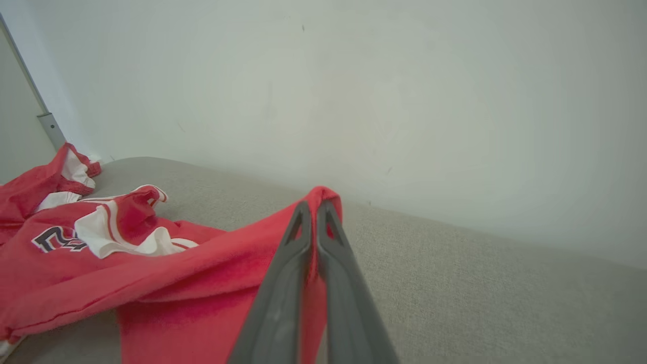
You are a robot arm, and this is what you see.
the surface at (512, 248)/the surface at (316, 169) closer to camera: The surface at (512, 248)
farther one between the surface at (454, 349) and the surface at (340, 69): The surface at (340, 69)
further back: the surface at (559, 239) or the surface at (126, 144): The surface at (126, 144)
depth reading for the surface at (343, 143): 19.1 inches
line length the surface at (316, 169) to the surface at (126, 144): 27.4 inches
estimated 3D distance, the surface at (343, 143) to the surface at (340, 69): 5.3 inches
